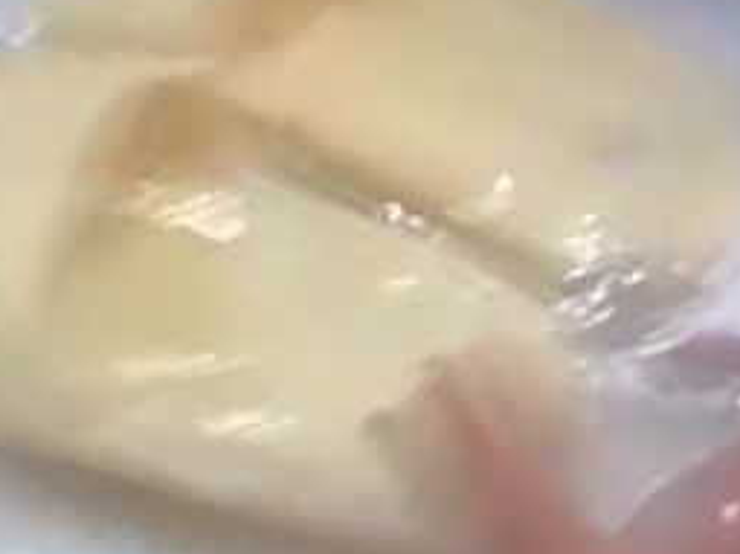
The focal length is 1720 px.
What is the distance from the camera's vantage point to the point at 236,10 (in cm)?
48.0

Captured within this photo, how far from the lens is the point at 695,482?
0.40m

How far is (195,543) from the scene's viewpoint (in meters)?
0.48

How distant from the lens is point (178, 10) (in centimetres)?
48.5

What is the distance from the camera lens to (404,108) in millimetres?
478

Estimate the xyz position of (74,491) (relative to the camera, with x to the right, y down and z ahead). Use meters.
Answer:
(-0.078, 0.057, 0.476)

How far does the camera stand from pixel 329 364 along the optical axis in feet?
1.42

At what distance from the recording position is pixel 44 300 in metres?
0.44

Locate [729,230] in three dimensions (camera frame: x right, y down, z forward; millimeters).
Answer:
(101, -13, 477)

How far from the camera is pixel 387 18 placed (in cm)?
47.8

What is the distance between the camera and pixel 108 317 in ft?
1.43
